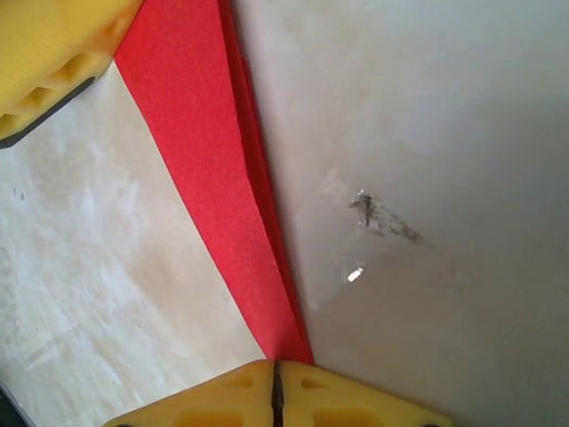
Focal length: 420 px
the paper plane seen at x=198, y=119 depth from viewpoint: 0.090 meters.
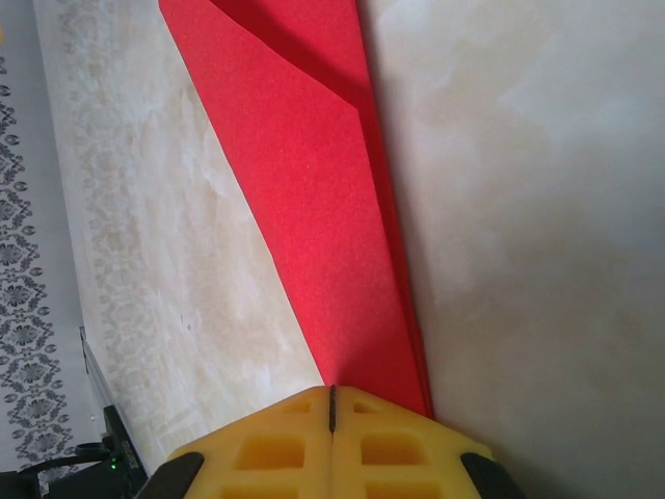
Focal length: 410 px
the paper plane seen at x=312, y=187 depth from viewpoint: 0.089 meters.
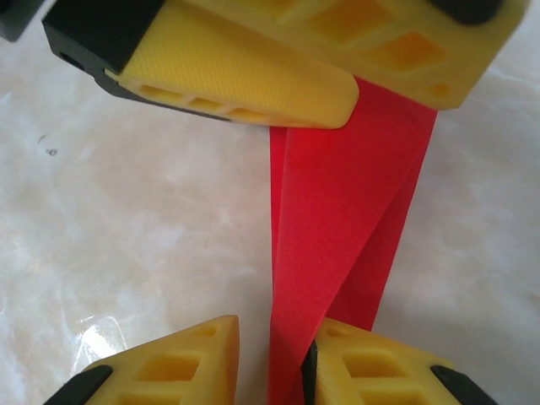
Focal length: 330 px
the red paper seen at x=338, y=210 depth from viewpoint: 0.086 meters.
